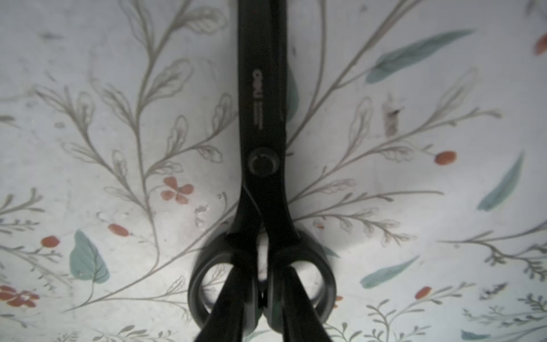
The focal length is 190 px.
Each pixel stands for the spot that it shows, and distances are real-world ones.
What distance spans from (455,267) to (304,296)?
94 mm

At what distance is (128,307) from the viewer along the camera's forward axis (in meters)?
0.108

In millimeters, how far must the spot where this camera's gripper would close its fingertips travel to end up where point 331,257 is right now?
34

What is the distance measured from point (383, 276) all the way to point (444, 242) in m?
0.033

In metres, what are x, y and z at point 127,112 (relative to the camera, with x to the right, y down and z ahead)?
(-0.044, -0.016, 0.062)

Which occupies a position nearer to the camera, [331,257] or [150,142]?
[150,142]

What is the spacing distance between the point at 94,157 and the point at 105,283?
7.0 centimetres

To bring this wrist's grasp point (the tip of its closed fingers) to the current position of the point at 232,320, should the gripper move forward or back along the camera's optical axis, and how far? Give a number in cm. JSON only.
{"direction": "back", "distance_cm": 3.2}

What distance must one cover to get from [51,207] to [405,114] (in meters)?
0.137

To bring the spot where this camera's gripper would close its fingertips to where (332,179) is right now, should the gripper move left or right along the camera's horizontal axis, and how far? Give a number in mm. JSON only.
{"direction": "right", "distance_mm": 26}

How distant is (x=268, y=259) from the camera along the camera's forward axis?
0.086m

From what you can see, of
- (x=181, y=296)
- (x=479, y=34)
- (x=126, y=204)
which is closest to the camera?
(x=479, y=34)

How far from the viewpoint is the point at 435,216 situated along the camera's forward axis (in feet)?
0.285

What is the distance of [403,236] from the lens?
0.092m

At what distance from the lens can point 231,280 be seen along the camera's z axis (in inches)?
3.15

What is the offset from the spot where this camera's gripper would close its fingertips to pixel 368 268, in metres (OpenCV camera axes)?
(0.054, -0.001, 0.006)

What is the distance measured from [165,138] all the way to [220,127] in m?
0.019

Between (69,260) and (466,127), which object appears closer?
(466,127)

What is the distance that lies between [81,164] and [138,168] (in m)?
0.020

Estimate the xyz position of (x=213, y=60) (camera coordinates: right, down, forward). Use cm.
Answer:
(-1.5, -2.9, 5.6)

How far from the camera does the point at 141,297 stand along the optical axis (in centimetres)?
10.5

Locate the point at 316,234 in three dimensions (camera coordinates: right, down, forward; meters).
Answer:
(0.023, 0.029, 0.088)

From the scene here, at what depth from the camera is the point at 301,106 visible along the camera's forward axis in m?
0.063

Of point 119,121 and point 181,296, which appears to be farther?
point 181,296

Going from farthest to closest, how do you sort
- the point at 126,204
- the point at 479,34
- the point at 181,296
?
the point at 181,296 > the point at 126,204 > the point at 479,34

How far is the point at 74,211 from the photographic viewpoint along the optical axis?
78mm

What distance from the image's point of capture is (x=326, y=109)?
2.50 inches
